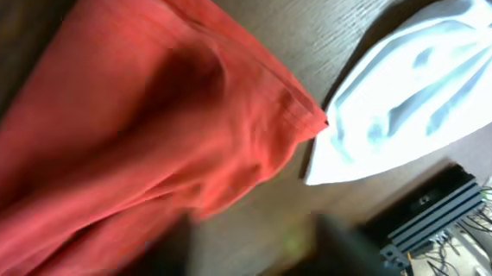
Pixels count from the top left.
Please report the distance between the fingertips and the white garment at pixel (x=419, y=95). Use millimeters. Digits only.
177
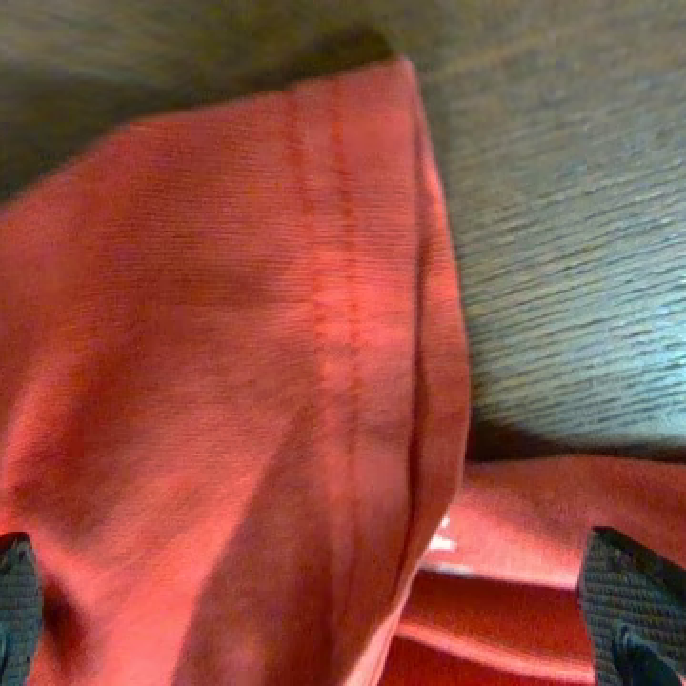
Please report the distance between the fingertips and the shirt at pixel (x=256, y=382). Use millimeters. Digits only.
29
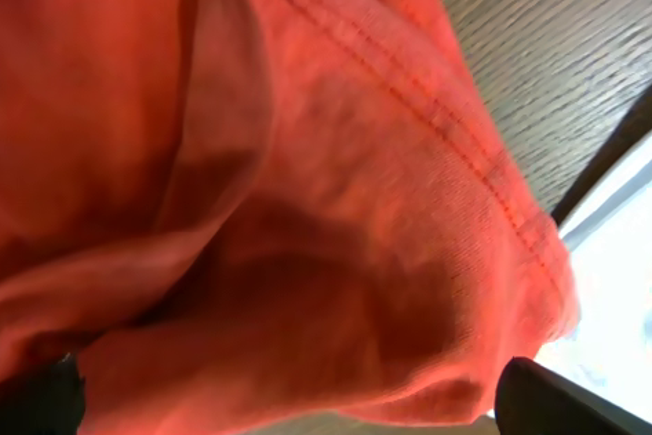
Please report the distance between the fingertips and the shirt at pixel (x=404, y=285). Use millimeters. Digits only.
60
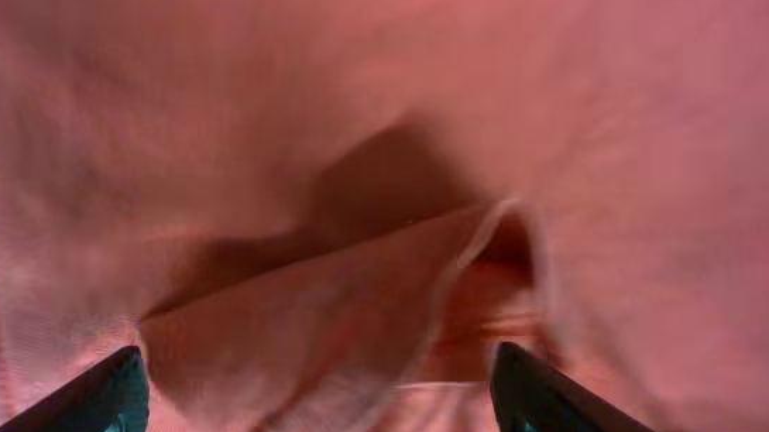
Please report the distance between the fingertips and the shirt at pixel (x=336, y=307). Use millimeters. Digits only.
24
